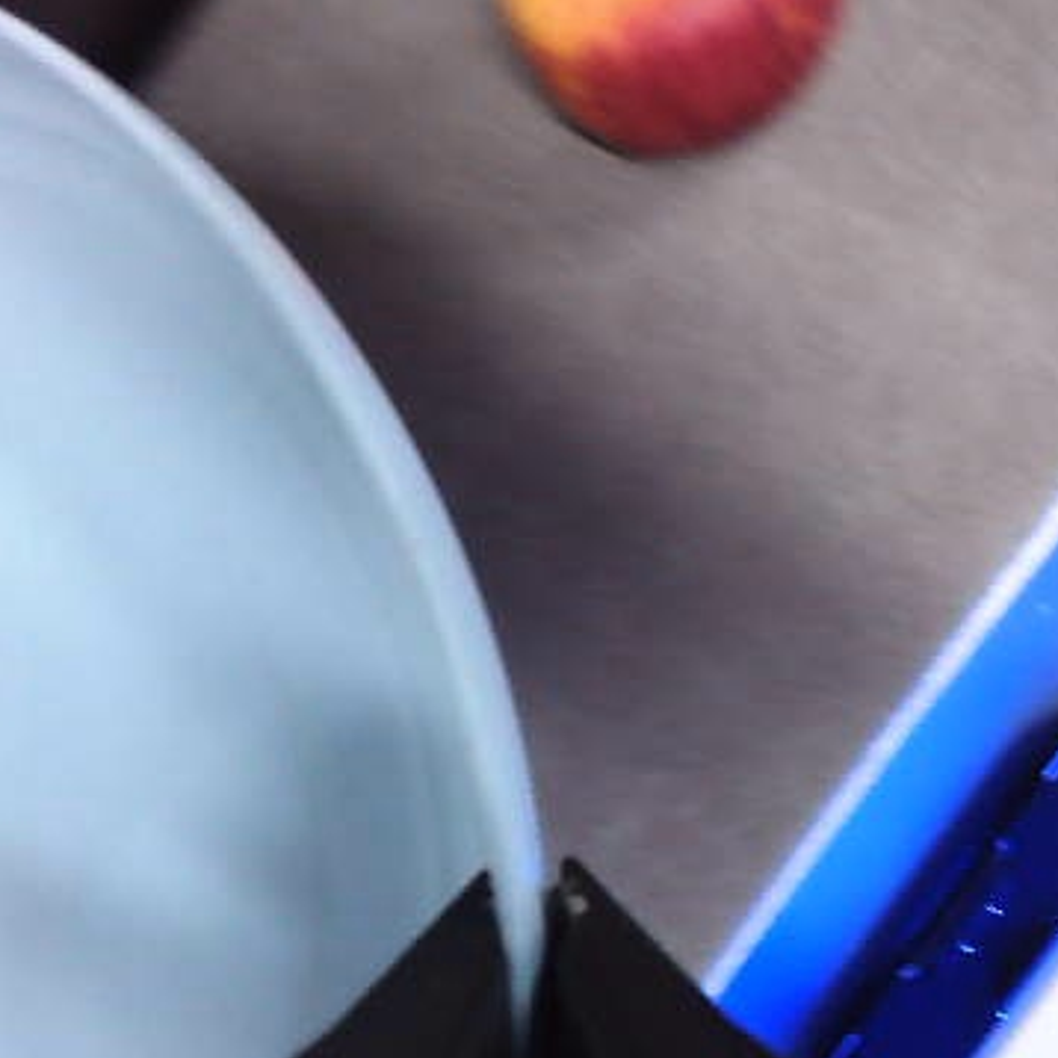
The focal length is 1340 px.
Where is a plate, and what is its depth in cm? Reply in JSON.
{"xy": [42, 728], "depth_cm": 17.8}
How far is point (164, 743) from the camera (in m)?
0.171
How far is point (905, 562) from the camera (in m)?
0.297
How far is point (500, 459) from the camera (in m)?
0.325
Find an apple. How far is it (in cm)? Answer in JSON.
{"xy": [666, 33], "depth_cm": 27.3}
